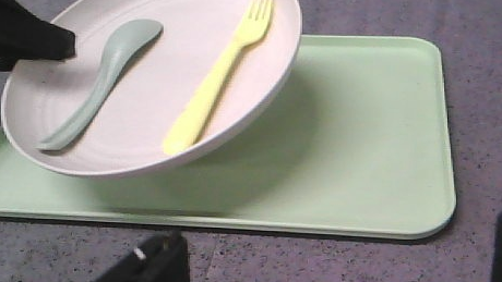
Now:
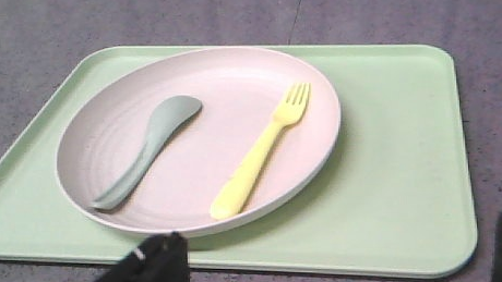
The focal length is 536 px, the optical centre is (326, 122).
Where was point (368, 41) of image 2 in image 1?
[359, 34]
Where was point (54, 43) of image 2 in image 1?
hidden
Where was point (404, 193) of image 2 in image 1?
[388, 166]
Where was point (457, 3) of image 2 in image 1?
[446, 3]
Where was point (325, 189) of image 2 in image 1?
[313, 161]
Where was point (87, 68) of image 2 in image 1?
hidden
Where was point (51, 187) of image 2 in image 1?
hidden
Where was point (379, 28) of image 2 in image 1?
[370, 22]
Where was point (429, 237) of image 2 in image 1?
[410, 205]
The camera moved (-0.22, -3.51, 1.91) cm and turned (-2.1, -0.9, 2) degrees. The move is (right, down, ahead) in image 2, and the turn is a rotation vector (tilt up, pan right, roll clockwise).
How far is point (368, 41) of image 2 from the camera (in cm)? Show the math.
Same point in image 1: (359, 34)
Lens distortion: small
Corrected for the turn = (359, 34) rotated by (2.1, 0.9, -2) degrees = (364, 12)
Shift in y = 12 - 41 = -29 px
Pixels from centre = 12 - 122 = -110 px
Depth = (focal length * move down - pixels from centre * move ahead) / shift = (536 * (-3.51) - (-110) * 1.91) / (-29) = (-1881.36 - (-210.1)) / (-29) = -1671.26 / (-29) = 57.6 cm
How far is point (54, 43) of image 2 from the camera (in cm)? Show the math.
Same point in image 1: hidden, so can't triangulate
Depth by eye: about 62.4 cm
